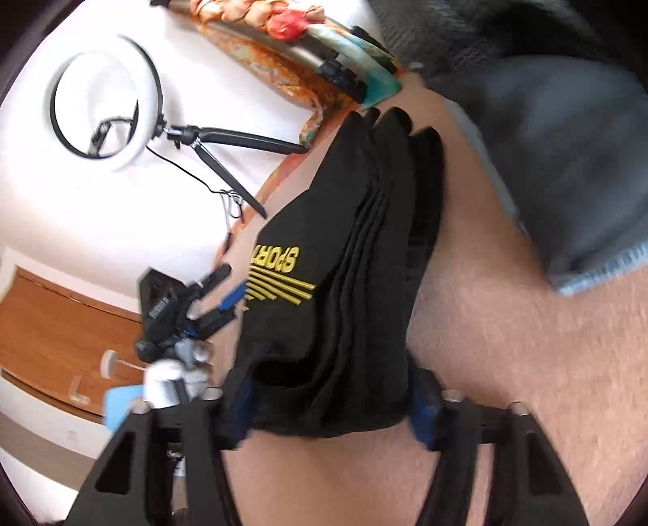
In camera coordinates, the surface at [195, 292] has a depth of 24.0cm.
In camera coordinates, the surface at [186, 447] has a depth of 5.2cm.
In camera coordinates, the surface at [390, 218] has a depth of 12.3cm.
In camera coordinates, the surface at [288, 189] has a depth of 31.3cm.
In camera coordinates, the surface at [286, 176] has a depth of 35.0cm.
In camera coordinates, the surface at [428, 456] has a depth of 9.0cm.
